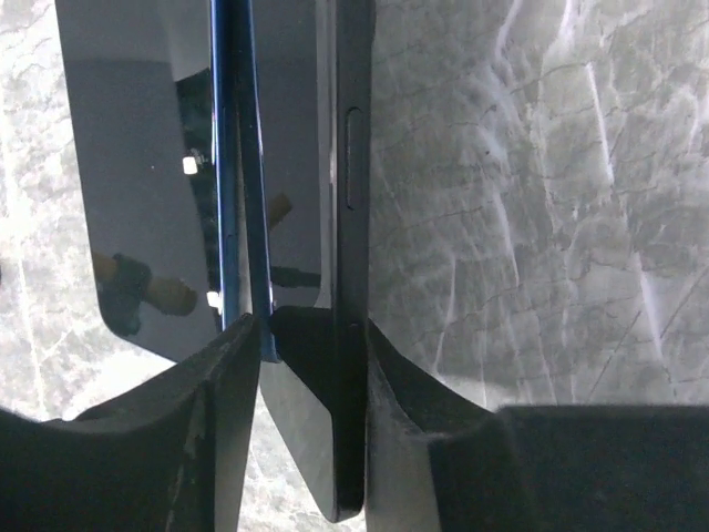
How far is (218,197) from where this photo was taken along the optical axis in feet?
0.476

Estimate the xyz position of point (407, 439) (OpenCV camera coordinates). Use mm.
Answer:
(6, 19, 54)

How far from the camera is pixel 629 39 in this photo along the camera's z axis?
0.102 meters

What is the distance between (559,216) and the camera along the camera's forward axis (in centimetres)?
11.8

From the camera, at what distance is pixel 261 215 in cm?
13.6

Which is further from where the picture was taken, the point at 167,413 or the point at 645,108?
the point at 645,108

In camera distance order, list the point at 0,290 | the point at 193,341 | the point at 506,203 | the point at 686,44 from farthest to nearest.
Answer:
the point at 0,290
the point at 193,341
the point at 506,203
the point at 686,44

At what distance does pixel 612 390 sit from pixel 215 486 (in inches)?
3.92

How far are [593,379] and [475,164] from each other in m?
0.063

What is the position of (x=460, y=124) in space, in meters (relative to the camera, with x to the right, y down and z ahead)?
(0.026, -0.035, 0.121)

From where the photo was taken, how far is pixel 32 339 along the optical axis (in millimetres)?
246

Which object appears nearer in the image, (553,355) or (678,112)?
(678,112)

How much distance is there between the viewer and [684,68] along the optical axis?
100 millimetres

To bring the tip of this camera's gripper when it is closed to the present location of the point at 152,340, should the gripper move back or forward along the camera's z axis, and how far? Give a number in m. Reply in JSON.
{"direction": "forward", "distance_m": 0.038}

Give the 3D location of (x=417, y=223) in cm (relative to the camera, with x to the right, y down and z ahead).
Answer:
(1.7, -1.2, 13.4)

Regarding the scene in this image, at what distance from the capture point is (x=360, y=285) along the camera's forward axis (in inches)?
4.24

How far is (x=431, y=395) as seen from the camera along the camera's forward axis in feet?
0.276

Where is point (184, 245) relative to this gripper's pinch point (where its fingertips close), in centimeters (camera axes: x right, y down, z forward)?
(-4.2, -2.5, 1.0)

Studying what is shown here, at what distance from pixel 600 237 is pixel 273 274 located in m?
0.084

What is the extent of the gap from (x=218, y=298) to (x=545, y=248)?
3.94 inches

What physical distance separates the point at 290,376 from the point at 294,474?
7.2cm

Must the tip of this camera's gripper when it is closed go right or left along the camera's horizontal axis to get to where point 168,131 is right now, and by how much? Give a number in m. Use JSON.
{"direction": "left", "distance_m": 0.043}

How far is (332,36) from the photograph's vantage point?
94 millimetres

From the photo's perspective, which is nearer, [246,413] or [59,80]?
[246,413]

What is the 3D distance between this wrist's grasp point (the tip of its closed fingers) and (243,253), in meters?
0.029

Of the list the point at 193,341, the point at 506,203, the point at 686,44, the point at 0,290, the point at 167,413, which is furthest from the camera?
the point at 0,290
